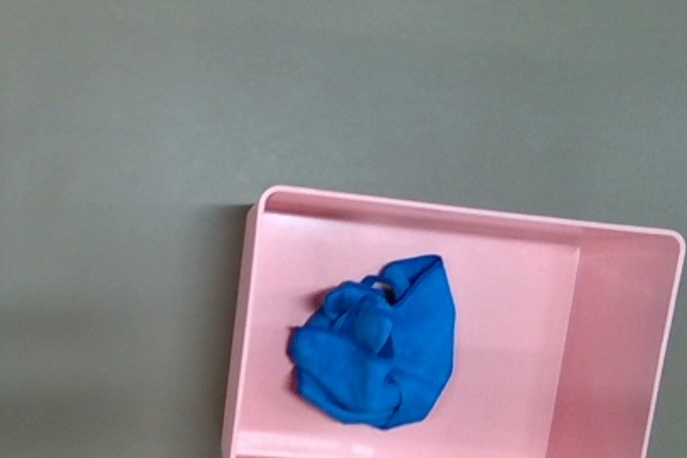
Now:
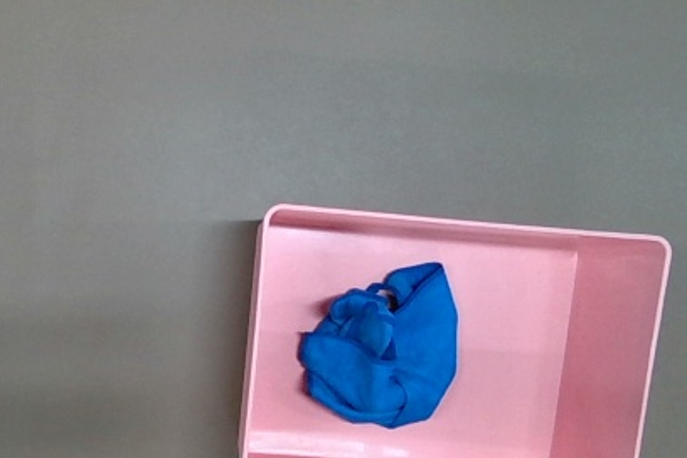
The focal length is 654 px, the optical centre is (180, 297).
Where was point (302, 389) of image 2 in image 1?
[291, 388]
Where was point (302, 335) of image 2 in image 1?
[292, 330]
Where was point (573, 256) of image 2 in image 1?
[575, 251]
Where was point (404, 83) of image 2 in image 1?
[406, 62]
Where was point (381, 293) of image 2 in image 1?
[377, 286]
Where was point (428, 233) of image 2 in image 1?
[427, 222]
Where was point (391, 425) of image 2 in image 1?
[384, 426]
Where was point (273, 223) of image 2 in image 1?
[267, 207]
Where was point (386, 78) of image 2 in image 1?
[387, 56]
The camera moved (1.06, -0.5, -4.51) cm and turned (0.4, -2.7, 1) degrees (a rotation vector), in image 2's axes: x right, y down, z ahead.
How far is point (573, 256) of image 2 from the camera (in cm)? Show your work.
Same point in image 1: (575, 251)
Lens distortion: small
Corrected for the turn = (575, 251) rotated by (-0.4, 2.7, -1) degrees = (617, 247)
Parallax in x = 617 − 573 = 44 px
Pixels from centre = 617 − 180 = 437 px
Depth = (focal length × move right − pixels from centre × move ahead) ÷ parallax = (654 × 1.06 − 437 × (-4.51)) ÷ 44 = (693.24 − (-1970.87)) ÷ 44 = 2664.11 ÷ 44 = 60.5 cm
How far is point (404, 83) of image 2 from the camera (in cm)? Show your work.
Same point in image 1: (406, 62)
Lens distortion: small
Corrected for the turn = (406, 62) rotated by (-0.4, 2.7, -1) degrees = (436, 59)
Parallax in x = 436 − 404 = 32 px
Pixels from centre = 436 − 180 = 256 px
Depth = (focal length × move right − pixels from centre × move ahead) ÷ parallax = (654 × 1.06 − 256 × (-4.51)) ÷ 32 = (693.24 − (-1154.56)) ÷ 32 = 1847.8 ÷ 32 = 57.7 cm
